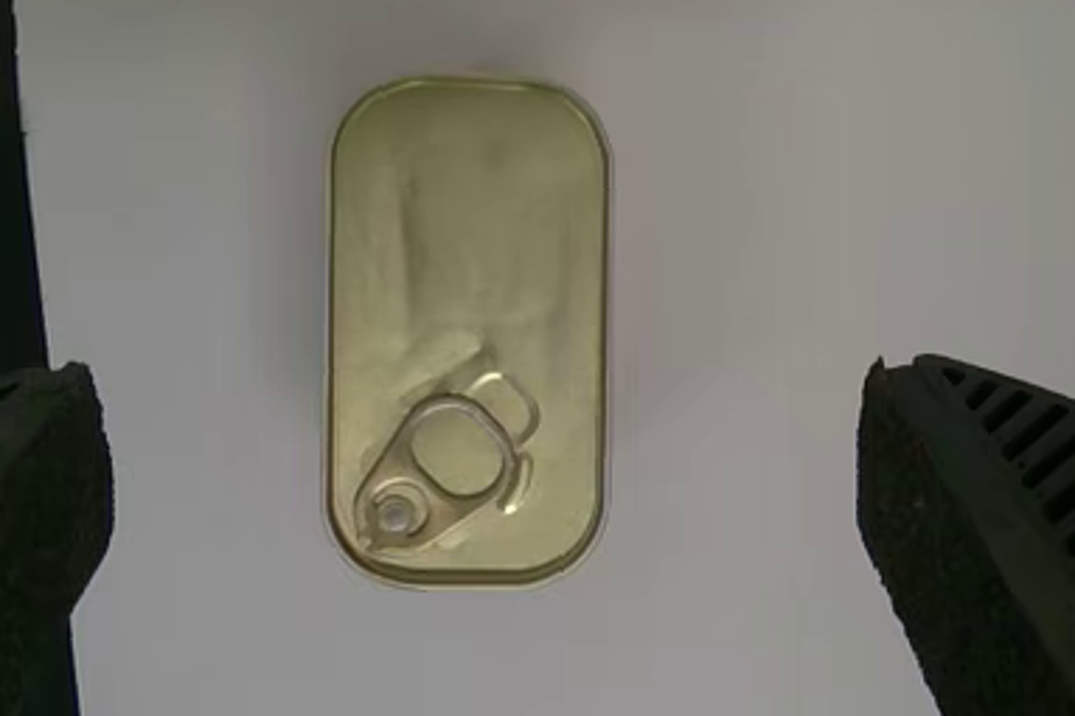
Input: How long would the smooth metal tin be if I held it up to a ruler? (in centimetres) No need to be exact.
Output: 10
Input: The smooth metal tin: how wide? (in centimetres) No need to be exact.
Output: 5
